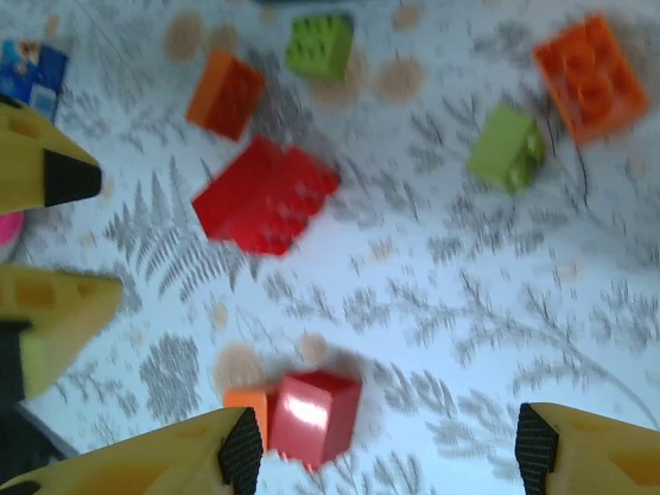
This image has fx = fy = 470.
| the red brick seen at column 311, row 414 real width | 4 cm. |
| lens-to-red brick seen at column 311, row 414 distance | 23 cm. |
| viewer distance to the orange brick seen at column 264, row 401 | 24 cm. |
